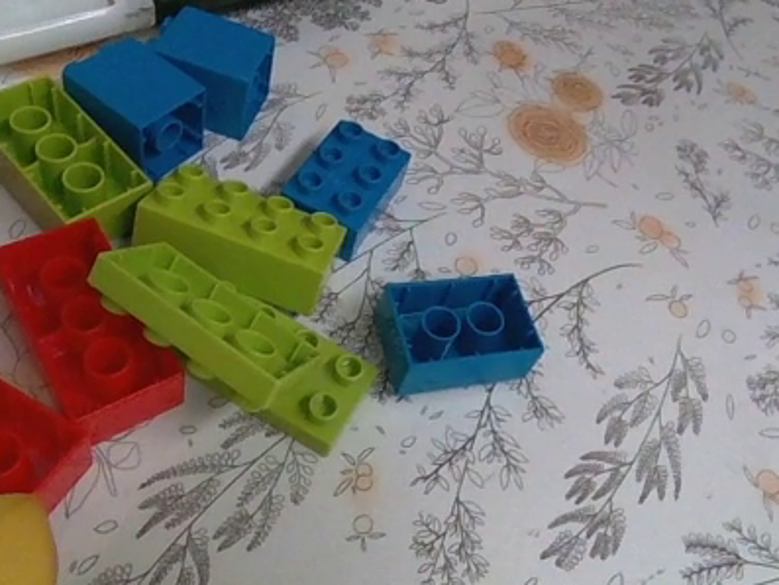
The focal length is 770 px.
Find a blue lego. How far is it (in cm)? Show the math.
Location: (460, 332)
Edge pixels: (382, 341), (531, 321)
Size in pixels = √((531 - 382)² + (341 - 321)²) = 150 px
Real size ≈ 5.1 cm
Distance from the camera = focal length · real size / size in pixels = 770 · 5.1 / 150 = 26.2 cm
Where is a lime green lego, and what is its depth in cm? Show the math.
Location: (50, 156)
Edge pixels: (18, 197), (93, 124)
Size in pixels = √((93 - 18)² + (197 - 124)²) = 105 px
Real size ≈ 3.6 cm
Distance from the camera = focal length · real size / size in pixels = 770 · 3.6 / 105 = 26.4 cm
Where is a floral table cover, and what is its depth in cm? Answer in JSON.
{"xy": [752, 187], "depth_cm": 37.1}
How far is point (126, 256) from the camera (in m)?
0.22
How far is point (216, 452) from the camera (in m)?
0.23
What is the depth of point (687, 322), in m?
0.31
